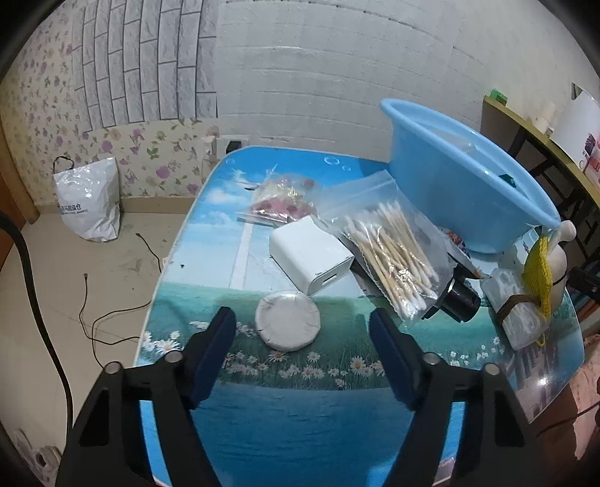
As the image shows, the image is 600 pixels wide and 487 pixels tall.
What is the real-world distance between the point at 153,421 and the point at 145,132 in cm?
89.5

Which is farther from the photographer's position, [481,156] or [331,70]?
[331,70]

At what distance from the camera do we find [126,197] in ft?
2.715

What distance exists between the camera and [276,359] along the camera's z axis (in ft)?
0.399

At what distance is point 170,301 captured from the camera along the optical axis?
13.5 cm

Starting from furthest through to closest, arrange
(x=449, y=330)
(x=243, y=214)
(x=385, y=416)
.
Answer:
(x=243, y=214) > (x=449, y=330) > (x=385, y=416)

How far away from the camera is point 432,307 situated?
0.434 ft

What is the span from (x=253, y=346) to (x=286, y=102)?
688mm

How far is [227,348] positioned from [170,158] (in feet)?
2.858

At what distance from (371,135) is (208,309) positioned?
0.743m

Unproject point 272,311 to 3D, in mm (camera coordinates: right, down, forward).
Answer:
(-17, 36, 132)

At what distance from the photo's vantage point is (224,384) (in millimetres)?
108

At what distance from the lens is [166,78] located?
477mm

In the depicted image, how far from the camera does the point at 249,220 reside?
19.1cm

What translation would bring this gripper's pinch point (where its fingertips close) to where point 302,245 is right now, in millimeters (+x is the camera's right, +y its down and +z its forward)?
(1, -38, 14)

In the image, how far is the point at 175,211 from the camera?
2.980 feet

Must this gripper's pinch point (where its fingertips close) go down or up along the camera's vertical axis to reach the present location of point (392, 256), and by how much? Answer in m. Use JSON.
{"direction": "up", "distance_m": 0.031}

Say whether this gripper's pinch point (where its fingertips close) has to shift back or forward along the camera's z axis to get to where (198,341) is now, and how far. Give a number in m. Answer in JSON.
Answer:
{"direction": "back", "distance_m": 0.051}

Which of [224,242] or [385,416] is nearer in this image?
[385,416]

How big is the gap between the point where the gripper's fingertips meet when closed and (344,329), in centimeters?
3.2

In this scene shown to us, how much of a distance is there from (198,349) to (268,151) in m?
0.264

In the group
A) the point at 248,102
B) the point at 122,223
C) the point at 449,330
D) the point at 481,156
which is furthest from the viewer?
the point at 122,223

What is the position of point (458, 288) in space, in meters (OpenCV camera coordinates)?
(0.115, 0.028, 0.138)

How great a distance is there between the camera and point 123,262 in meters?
0.733

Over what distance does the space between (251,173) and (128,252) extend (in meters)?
0.852

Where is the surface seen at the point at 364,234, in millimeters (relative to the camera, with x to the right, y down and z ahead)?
(40, -10, 143)

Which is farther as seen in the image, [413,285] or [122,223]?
[122,223]
